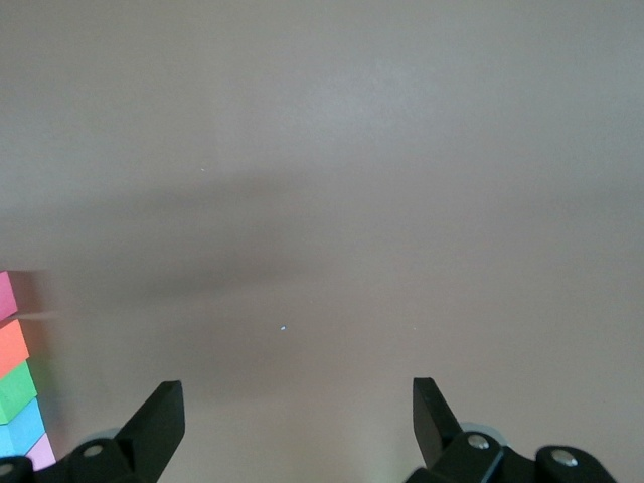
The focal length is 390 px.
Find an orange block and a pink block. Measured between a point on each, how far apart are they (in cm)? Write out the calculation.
Orange block: at (14, 352), depth: about 53.2 cm
Pink block: at (7, 301), depth: about 52.3 cm
Gap across the image: about 7.2 cm
Depth gap = 53.2 - 52.3 = 0.9 cm
Straight-line distance = sqrt(gap across the image^2 + depth gap^2) = sqrt(7.2^2 + 0.9^2) = 7.3 cm
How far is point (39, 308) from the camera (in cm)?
53.9
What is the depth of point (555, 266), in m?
0.57
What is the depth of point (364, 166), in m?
0.52
